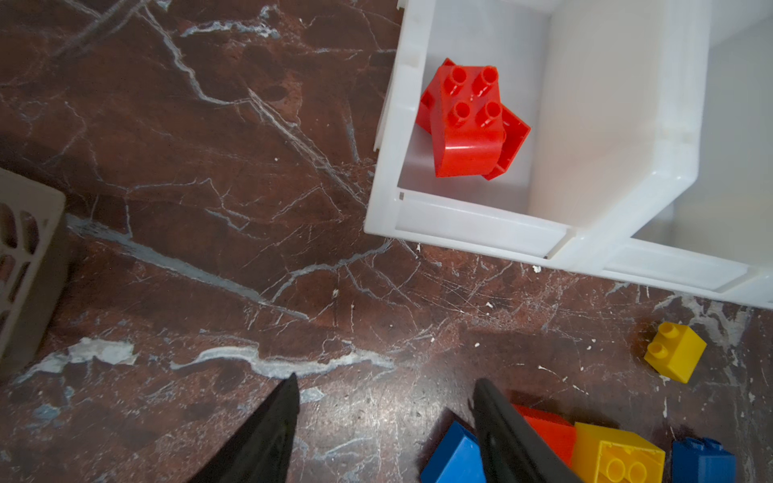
### Sweeping your eyes across the image from left to right, which do you reach first, the yellow lego near x=674, y=351 or the red lego near x=551, y=426?
the red lego

### With sorted(objs, key=lambda o: o.x), would the yellow lego near x=674, y=351 appear after or before a detection at the image's centre column?
after

### In a list sorted by decreasing x-coordinate, would an object exactly at the image centre come before or after the blue lego near x=701, y=461?
after

### A hand reaching in from which edge of the photo is more likely to knock the red lego near x=551, y=426, right or left?
right

